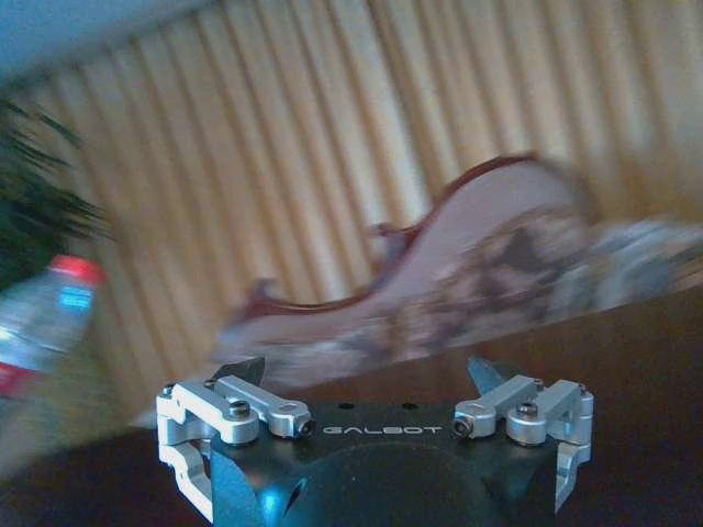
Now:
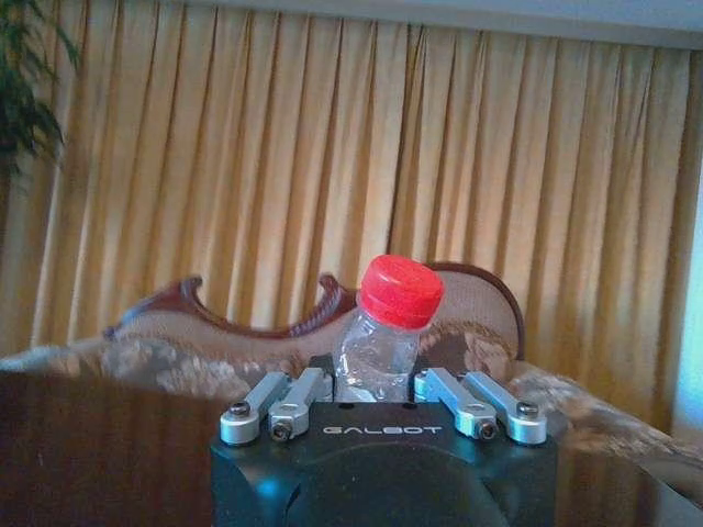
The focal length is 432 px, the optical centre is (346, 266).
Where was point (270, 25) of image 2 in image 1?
[216, 15]
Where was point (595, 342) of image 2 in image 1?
[665, 170]
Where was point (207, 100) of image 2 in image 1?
[195, 117]
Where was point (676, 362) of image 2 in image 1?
out of view
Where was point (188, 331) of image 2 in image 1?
[281, 328]
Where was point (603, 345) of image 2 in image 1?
[675, 170]
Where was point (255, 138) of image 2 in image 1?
[254, 131]
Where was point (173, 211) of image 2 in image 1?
[215, 231]
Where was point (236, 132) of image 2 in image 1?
[235, 133]
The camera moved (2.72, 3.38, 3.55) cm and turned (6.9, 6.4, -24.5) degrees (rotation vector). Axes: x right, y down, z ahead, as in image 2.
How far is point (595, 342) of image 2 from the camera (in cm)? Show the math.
Match in image 1: (665, 170)
Lens distortion: small
Corrected for the turn = (665, 170) rotated by (-6.9, -6.4, 24.5) degrees = (596, 347)
Disparity in y = 347 - 342 = 5 px, too small to triangulate
Estimated depth ≈ 222.9 cm
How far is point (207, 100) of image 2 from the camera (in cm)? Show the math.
Match in image 1: (195, 117)
Lens distortion: small
Corrected for the turn = (195, 117) rotated by (-6.9, -6.4, 24.5) degrees = (213, 109)
Disparity in y = 109 - 100 = 9 px, too small to triangulate
Estimated depth ≈ 234.1 cm
